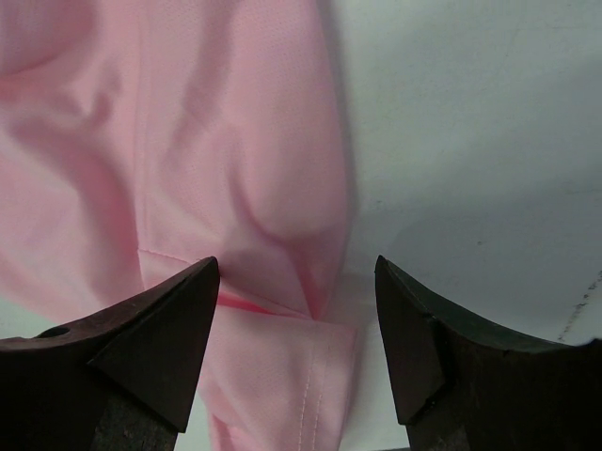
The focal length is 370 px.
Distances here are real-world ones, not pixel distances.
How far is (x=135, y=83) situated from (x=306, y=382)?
0.15 m

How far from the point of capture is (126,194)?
0.576ft

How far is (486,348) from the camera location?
6.3 cm

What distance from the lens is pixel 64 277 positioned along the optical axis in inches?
7.41

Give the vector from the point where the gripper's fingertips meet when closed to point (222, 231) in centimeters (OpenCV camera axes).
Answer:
(-3.2, -1.5, 1.0)

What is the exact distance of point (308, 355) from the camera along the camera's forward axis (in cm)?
16.0

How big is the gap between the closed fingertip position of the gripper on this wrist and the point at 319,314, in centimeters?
2.9

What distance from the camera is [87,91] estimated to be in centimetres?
16.4

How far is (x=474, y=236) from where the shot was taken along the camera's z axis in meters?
0.14

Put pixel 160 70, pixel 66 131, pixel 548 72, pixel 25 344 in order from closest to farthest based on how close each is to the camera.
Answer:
pixel 25 344 → pixel 548 72 → pixel 160 70 → pixel 66 131

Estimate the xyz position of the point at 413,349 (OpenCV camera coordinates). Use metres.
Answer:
(0.027, 0.032, 0.094)

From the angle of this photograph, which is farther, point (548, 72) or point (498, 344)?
point (548, 72)

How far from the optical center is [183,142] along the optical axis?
154 mm

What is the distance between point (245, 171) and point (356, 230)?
0.169ft

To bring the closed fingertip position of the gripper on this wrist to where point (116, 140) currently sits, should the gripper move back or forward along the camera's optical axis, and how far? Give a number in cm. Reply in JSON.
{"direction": "forward", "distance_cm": 2.1}

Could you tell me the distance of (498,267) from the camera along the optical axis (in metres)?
0.14

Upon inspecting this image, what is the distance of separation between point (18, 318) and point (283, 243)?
187 millimetres

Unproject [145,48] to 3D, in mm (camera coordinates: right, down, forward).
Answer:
(-63, -67, 140)

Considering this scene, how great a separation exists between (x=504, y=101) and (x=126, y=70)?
152 millimetres

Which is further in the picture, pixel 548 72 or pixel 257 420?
pixel 257 420

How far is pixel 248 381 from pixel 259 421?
17 millimetres

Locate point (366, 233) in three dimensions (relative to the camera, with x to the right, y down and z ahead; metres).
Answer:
(0.024, 0.004, 0.153)

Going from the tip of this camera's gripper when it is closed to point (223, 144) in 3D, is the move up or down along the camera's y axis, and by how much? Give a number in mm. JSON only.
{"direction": "up", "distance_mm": 51}

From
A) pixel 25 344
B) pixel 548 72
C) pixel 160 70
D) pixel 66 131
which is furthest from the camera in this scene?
pixel 66 131

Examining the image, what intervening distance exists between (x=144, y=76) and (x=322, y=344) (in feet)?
0.44

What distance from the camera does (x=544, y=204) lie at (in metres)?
0.13

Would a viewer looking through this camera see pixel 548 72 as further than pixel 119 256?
No
